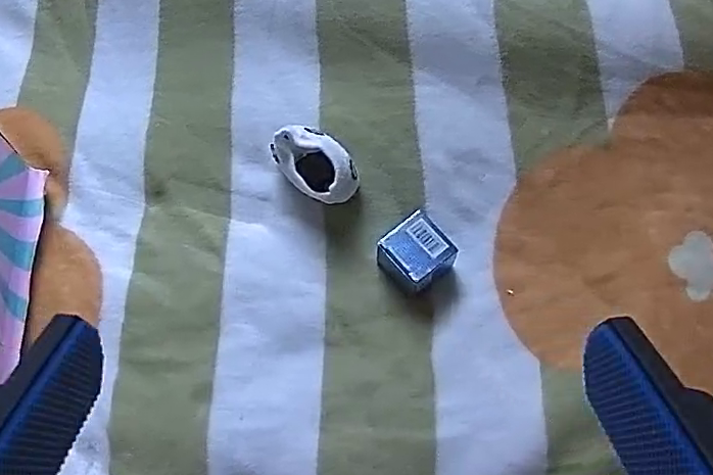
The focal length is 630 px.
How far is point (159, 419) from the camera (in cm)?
33.4
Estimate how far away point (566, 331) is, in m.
0.329
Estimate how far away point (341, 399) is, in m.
0.330
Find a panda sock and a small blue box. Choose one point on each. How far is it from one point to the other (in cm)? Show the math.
Panda sock: at (315, 165), depth ≈ 37.1 cm
Small blue box: at (417, 252), depth ≈ 34.7 cm
Gap across the image ≈ 7.6 cm
Depth gap = 37.1 - 34.7 = 2.4 cm
Total distance = √(gap across the image² + depth gap²) = √(7.6² + 2.4²) = 8.0 cm
